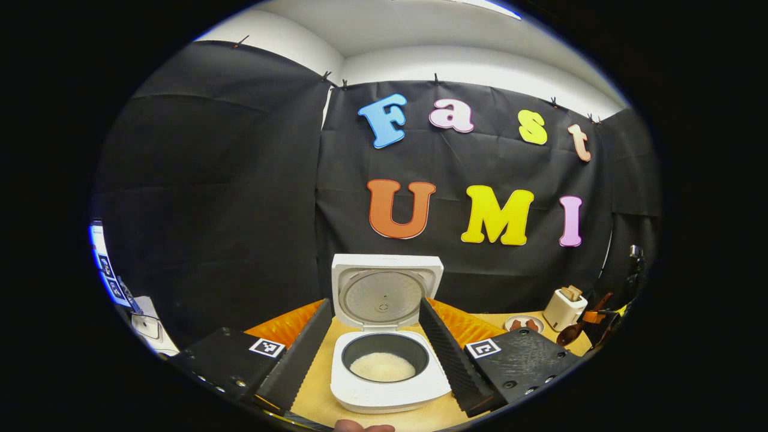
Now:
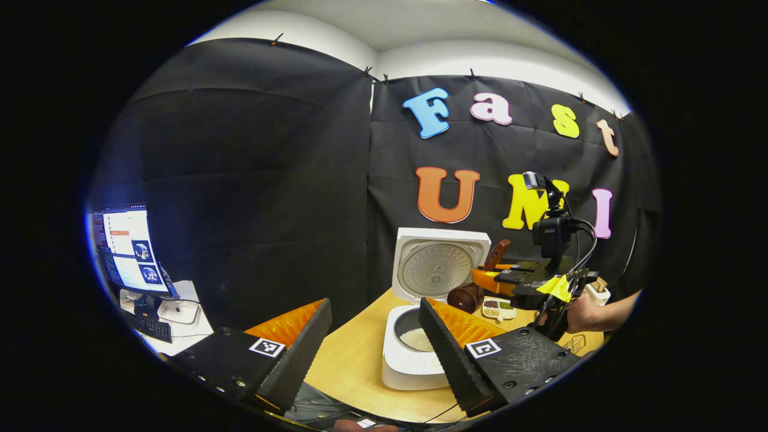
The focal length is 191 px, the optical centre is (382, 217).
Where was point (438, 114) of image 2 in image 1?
[395, 122]
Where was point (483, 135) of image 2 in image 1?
[441, 144]
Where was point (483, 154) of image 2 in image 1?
[440, 164]
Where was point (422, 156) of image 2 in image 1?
[375, 167]
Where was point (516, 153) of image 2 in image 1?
[476, 162]
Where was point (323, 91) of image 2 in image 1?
[276, 97]
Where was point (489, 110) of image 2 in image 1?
[450, 117]
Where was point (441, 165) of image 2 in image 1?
[394, 177]
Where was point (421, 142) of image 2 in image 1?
[374, 152]
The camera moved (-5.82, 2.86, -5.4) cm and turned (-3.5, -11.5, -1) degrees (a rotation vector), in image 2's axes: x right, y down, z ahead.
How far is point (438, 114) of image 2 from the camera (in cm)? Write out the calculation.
Match in image 1: (395, 122)
Lens distortion: too large to triangulate
Estimated depth: about 82.2 cm
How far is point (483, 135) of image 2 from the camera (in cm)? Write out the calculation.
Match in image 1: (441, 144)
Lens distortion: too large to triangulate
Estimated depth: about 75.0 cm
